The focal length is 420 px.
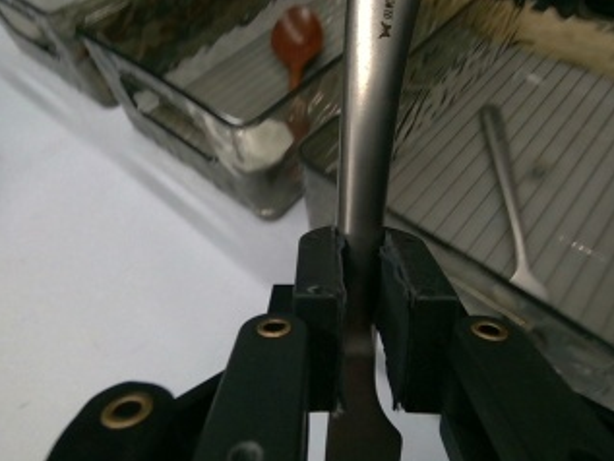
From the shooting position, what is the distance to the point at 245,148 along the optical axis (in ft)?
0.666

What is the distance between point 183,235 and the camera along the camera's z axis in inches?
9.90

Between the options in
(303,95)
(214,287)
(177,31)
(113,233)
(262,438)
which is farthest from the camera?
(177,31)

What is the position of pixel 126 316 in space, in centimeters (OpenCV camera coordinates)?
(-9.6, 4.6, 22.6)

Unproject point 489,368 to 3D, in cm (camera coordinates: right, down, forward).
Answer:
(2.6, 2.0, 6.0)

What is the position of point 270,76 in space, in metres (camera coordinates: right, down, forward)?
(-0.029, -0.121, 0.331)

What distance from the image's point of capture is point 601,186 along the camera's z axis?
245mm

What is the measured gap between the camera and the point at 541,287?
0.213m

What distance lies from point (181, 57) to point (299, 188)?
0.559ft

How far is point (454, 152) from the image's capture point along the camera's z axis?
269 millimetres

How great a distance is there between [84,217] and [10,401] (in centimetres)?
11.1

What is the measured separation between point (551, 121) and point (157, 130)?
0.854ft

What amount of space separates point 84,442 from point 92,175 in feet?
0.895

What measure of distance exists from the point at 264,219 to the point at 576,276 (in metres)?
0.172

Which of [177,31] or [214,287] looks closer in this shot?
[214,287]

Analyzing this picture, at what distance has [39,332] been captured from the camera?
226 millimetres

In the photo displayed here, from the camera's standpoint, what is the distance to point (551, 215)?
237 millimetres

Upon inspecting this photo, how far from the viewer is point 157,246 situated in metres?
0.249

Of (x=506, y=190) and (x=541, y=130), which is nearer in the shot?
(x=506, y=190)

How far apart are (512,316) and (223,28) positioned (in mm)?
315

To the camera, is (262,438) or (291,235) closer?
(262,438)

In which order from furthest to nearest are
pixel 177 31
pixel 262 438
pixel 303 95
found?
pixel 177 31
pixel 303 95
pixel 262 438

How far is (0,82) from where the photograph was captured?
0.365 m
